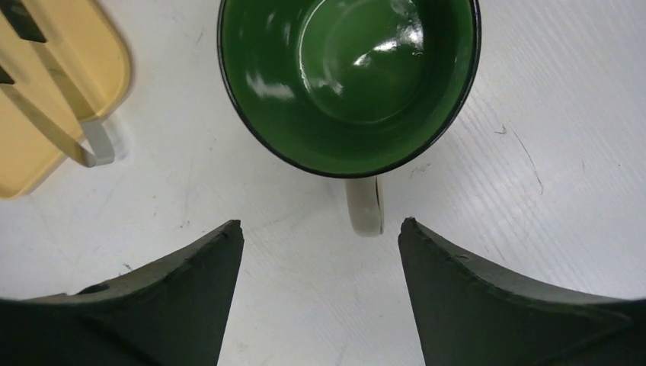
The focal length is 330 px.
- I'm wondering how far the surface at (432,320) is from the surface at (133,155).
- About 0.286 metres
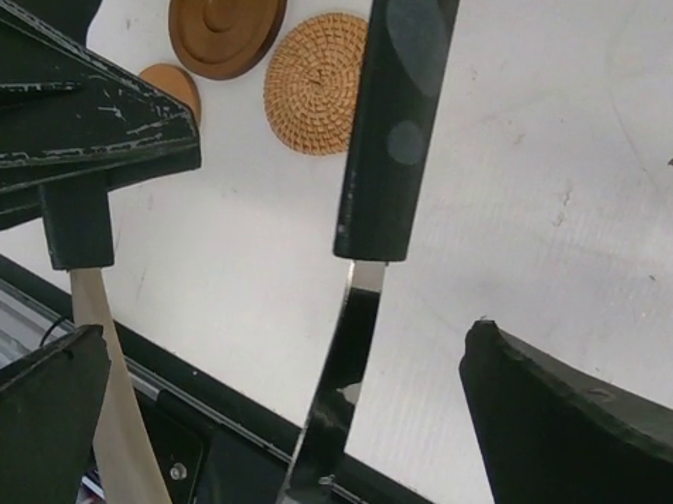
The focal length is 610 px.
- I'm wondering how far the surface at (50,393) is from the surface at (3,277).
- About 0.603 metres
